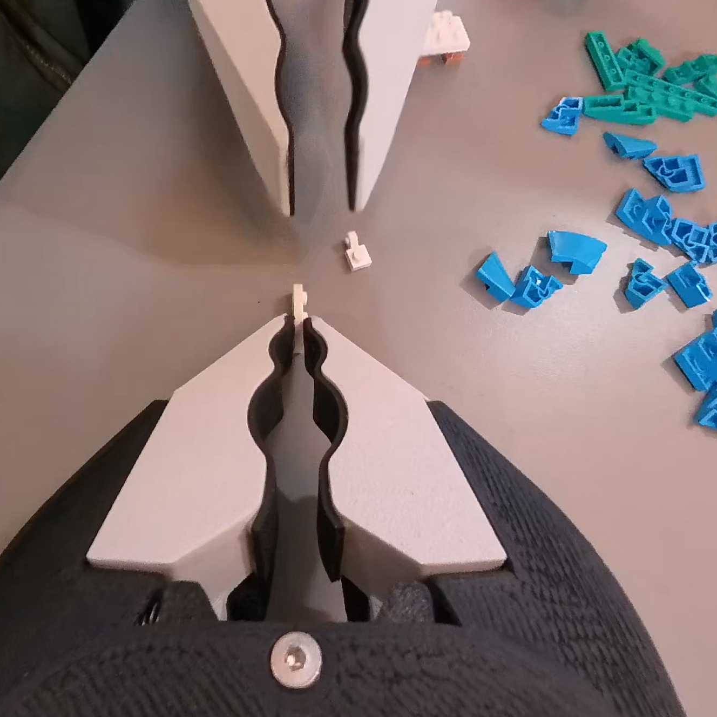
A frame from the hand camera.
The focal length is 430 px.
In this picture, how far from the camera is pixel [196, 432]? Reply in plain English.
Pixel [196, 432] lies at roughly 8.4 cm from the camera.
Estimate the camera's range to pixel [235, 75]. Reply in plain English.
The photo places pixel [235, 75] at a depth of 12.2 cm.
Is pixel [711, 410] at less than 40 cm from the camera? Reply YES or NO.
YES.
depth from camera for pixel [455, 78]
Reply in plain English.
From the lens, pixel [455, 78] is about 20.8 cm away.
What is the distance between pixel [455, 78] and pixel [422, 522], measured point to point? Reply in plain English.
The real-world distance between pixel [455, 78] and pixel [422, 522] is approximately 20.9 cm.
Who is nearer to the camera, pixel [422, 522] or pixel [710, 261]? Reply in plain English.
Of pixel [422, 522] and pixel [710, 261], the lower depth value goes to pixel [422, 522].
